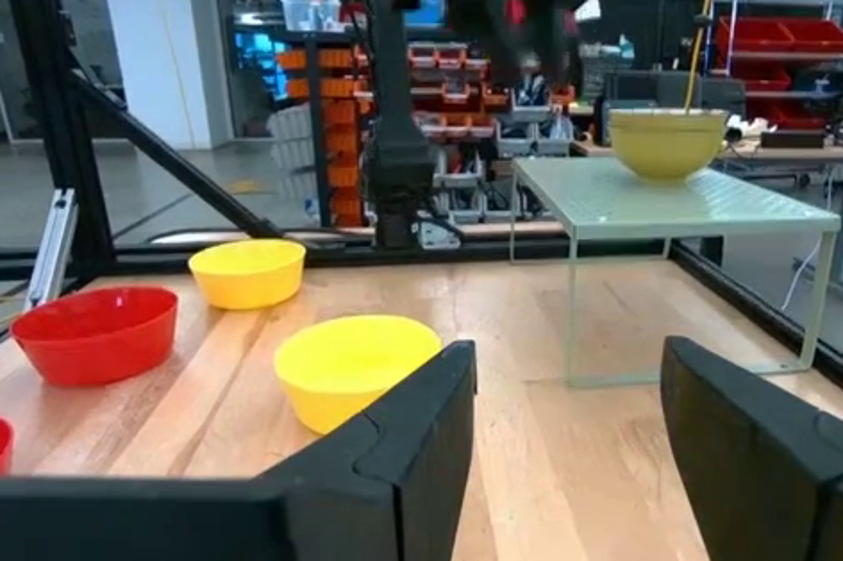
With respect to the fingers, the yellow bowl @ (345, 360) is located on the left.
The remaining forward travel before the fingers are even with the yellow bowl @ (345, 360) is 32.4 cm.
Pointing the TCP at the yellow bowl @ (345, 360) means moving it in the image down.
